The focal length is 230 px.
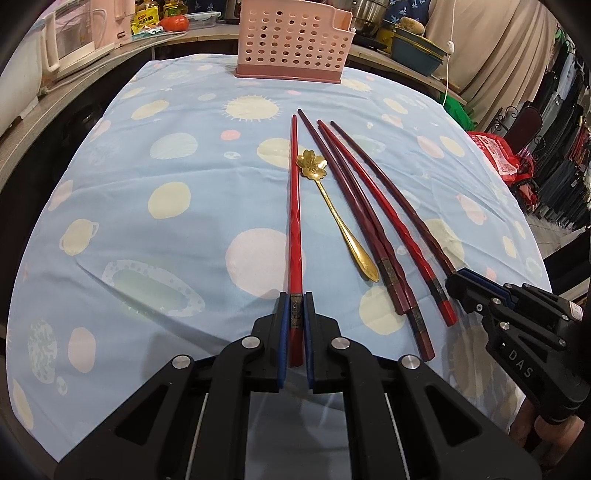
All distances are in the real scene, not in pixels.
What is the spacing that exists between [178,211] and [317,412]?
15.4 centimetres

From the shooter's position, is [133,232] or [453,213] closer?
[133,232]

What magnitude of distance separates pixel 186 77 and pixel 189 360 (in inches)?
16.01

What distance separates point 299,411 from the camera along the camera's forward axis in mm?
94

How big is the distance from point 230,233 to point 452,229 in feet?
0.647

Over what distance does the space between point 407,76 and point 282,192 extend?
833 mm

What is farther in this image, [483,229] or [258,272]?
[483,229]

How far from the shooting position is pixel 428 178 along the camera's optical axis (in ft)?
0.712

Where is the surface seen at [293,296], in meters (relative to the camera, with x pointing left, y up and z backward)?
(0.001, -0.032, -0.126)

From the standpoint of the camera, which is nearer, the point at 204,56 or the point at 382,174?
the point at 382,174

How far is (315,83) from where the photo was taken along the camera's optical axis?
0.306 meters

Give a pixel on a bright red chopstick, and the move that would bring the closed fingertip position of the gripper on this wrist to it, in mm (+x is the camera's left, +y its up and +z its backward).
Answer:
(295, 206), offset (0, 58, -29)

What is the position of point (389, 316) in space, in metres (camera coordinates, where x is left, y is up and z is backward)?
(-0.060, -0.049, -0.130)

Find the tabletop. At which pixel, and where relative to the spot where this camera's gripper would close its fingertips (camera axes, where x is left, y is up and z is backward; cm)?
(155, 258), offset (8.8, 2.3, 0.7)

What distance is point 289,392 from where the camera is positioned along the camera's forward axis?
99 mm

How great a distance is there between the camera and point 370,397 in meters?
0.048

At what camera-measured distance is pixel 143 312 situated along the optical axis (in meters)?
0.105

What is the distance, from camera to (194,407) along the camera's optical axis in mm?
51

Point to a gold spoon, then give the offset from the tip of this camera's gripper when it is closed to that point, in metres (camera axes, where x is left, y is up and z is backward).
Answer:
(334,214), offset (-0.028, 0.053, -0.034)

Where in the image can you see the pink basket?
(293, 40)

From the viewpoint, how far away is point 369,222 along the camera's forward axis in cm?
16.3
